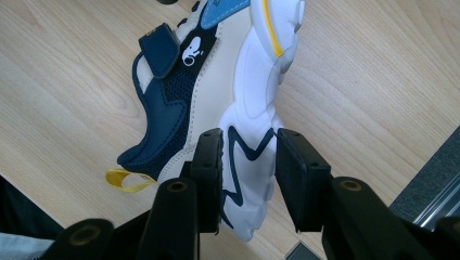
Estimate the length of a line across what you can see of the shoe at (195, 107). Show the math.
Real size ≈ 8.4 cm
Edge pixels: (138, 97), (281, 122)
Size in the image = √((281 - 138)² + (122 - 97)²) = 145 px
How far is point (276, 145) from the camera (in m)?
0.123
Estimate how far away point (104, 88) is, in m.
0.204
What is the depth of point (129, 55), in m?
0.204
